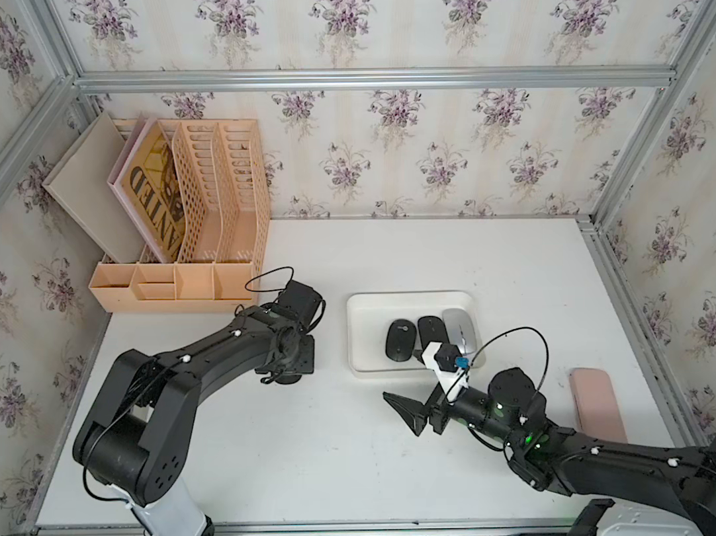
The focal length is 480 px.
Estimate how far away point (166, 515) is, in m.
0.55
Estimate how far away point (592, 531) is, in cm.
64.6
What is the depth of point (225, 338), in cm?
58.6
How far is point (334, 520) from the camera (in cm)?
78.7
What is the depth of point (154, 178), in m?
0.99
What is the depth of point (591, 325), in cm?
104.1
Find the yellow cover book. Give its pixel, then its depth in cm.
(149, 183), 96.6 cm
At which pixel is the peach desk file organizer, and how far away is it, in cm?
(175, 213), 106.6 cm
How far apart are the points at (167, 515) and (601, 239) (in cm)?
116.2
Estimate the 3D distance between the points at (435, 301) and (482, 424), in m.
0.36
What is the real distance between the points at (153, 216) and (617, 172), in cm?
106.3
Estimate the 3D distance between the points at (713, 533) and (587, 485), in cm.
15.4
